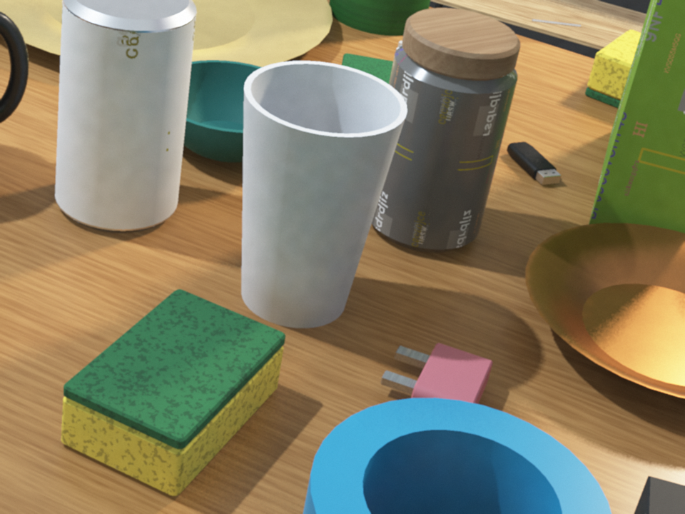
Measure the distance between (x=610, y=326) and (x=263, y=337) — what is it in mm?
202

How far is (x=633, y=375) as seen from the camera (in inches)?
24.35

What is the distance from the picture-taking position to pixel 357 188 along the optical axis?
0.589 m

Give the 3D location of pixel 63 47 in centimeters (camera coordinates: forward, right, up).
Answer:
(64.0, -13.9, 10.4)

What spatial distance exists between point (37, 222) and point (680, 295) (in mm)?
351

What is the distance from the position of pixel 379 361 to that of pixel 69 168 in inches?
7.53

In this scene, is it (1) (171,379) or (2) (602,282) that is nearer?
(1) (171,379)

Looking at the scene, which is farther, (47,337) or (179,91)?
(179,91)

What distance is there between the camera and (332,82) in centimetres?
63.0

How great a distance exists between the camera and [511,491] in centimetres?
51.6

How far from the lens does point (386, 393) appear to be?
0.603 m

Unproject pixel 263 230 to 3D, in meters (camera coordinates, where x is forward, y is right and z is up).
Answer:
(0.607, -0.037, 0.013)

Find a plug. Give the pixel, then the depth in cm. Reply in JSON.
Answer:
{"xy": [534, 163], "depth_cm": 80.5}

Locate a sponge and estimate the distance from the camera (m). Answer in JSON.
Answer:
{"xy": [172, 390], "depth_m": 0.531}

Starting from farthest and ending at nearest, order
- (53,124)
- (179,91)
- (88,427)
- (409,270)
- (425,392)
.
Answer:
1. (53,124)
2. (409,270)
3. (179,91)
4. (425,392)
5. (88,427)

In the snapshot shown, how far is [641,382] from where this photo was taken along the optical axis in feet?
1.984

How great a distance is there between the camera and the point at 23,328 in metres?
0.602

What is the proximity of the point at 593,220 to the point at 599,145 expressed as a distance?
0.414ft

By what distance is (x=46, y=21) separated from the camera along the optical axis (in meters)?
0.872
